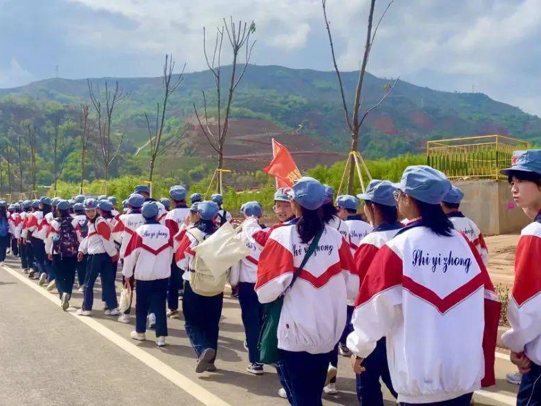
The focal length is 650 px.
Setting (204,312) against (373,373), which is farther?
(204,312)

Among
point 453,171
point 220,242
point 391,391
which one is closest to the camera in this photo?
point 391,391

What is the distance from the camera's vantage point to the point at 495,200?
832 inches

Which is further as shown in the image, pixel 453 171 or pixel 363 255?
pixel 453 171

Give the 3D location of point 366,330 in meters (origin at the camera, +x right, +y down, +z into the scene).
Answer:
(0.45, 0.60, 3.05)

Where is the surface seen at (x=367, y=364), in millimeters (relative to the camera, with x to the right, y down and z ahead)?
(661, 1106, 4465)

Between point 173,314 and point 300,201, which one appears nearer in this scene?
point 300,201

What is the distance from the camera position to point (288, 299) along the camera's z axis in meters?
4.30

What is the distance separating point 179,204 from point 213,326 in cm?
412

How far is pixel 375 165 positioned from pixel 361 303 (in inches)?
1357

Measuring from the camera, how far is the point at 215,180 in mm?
26074

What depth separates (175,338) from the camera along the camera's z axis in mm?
8620

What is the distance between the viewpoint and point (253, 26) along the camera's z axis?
67.5 ft

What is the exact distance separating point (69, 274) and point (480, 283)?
30.3 ft

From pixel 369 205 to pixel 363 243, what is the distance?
0.74 metres

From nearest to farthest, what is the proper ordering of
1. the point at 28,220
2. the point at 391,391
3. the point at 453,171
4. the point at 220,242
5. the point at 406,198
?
the point at 406,198 → the point at 391,391 → the point at 220,242 → the point at 28,220 → the point at 453,171

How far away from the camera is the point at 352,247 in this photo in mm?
7079

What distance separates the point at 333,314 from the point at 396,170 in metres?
30.9

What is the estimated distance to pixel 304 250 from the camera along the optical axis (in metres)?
4.32

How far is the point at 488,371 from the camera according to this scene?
3215 mm

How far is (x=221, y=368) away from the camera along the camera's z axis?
278 inches

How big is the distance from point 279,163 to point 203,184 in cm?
4369

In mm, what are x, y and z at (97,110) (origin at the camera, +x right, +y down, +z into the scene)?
(-9139, -4897, 34282)
